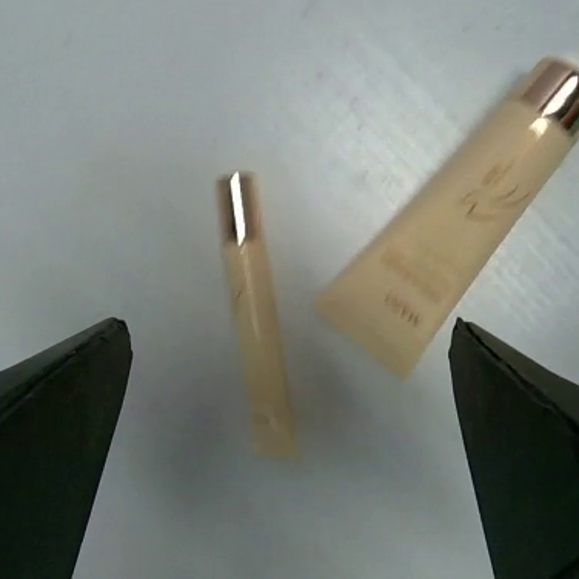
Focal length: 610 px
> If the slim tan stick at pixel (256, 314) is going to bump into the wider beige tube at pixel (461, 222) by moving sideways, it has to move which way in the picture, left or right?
Right.
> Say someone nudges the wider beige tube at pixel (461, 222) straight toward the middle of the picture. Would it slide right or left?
Left.
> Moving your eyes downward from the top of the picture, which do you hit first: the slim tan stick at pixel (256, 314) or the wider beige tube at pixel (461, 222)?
The wider beige tube.
